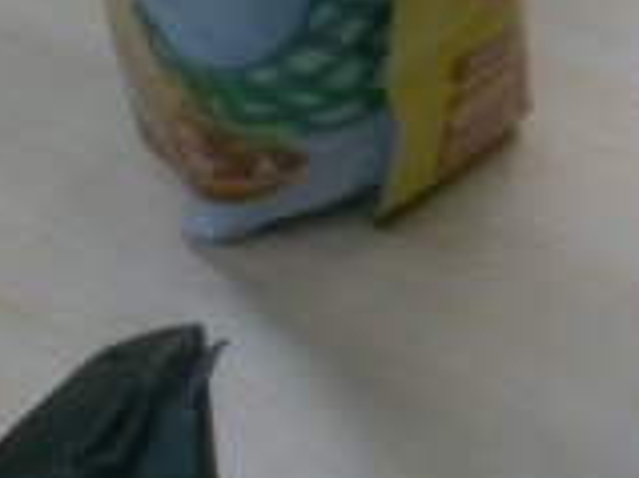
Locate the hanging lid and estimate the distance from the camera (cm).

Not in this picture.

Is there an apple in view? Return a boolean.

False

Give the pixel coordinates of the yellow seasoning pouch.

(303, 2)

